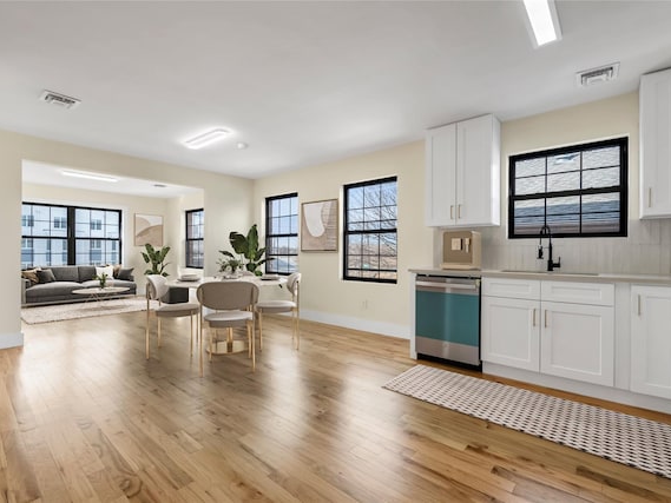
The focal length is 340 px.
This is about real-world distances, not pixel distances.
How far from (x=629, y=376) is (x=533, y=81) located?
242 cm

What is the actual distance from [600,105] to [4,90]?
5344 millimetres

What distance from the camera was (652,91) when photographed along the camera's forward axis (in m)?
2.66

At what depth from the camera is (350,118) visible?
144 inches

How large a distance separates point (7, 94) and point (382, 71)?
132 inches

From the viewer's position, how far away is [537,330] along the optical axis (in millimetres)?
2935

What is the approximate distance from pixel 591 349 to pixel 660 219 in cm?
127

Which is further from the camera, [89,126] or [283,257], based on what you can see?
[283,257]

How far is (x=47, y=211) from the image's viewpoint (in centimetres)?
805

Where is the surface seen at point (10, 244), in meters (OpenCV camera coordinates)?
(-3.78, -0.08, 4.01)

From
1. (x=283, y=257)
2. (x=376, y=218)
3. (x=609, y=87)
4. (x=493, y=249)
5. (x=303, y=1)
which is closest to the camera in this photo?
(x=303, y=1)

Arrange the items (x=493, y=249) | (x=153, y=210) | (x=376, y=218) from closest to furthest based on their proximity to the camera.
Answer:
(x=493, y=249) < (x=376, y=218) < (x=153, y=210)

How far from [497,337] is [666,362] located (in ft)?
3.71

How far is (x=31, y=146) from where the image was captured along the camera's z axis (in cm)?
419

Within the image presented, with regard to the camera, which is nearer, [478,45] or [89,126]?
[478,45]

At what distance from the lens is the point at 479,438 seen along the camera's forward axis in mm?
2093

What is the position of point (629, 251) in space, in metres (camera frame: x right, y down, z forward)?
(2.59, 0.00, 3.01)

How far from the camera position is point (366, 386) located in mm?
2880

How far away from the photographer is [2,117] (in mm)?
3623

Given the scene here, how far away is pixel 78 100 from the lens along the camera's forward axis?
321 centimetres

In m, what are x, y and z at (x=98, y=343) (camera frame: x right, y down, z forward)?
(-2.87, 1.11, 4.17)

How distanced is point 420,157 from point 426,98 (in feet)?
4.24

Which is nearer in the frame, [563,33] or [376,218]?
[563,33]
